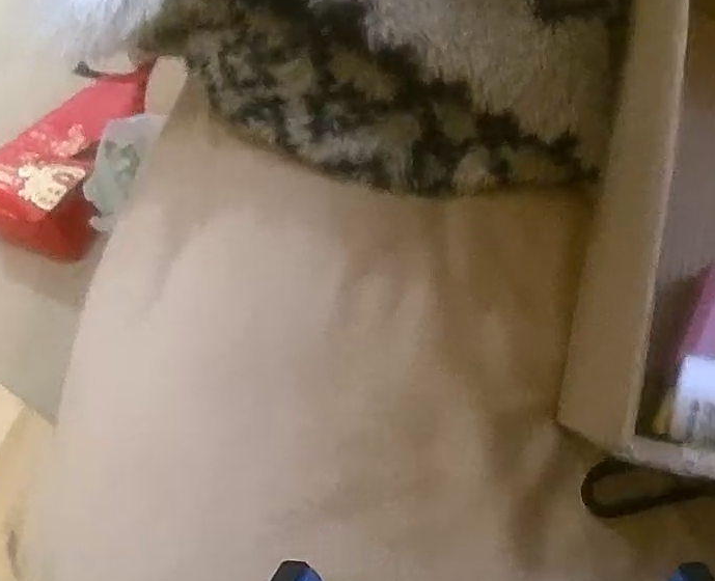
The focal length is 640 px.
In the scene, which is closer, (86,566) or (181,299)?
(86,566)

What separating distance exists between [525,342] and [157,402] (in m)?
0.13

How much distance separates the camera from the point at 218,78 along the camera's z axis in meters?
0.25

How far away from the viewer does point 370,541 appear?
0.594 ft

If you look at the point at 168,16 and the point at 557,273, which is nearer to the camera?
the point at 557,273

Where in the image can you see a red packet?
(50,174)

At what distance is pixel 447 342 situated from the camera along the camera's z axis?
208 mm

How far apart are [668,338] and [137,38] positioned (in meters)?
0.24

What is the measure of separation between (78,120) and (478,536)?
875 mm

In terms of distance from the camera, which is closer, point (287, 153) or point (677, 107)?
point (677, 107)

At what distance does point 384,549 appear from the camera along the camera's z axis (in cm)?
17.9

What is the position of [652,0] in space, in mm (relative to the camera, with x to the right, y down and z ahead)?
(75, -84, 151)

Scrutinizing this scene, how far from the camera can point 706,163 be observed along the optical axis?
8.08 inches

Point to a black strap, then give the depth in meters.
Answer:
[636, 491], 0.176 meters

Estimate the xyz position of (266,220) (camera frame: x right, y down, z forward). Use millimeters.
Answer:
(-35, -27, 243)

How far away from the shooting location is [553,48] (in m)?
0.20

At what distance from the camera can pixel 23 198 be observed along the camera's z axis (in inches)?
29.99

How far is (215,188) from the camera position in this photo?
25.6cm

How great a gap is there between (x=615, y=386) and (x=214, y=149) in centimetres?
20.4
